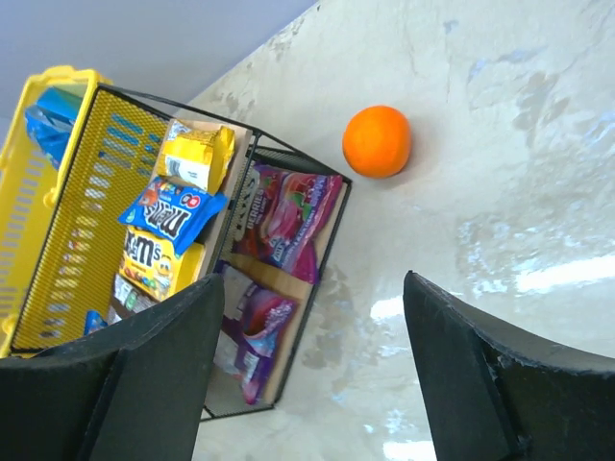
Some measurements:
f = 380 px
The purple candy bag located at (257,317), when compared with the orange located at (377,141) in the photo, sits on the left.
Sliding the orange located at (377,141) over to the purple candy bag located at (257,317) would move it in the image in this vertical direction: down.
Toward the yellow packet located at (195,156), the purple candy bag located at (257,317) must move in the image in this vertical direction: up.
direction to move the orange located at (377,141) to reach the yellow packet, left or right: left
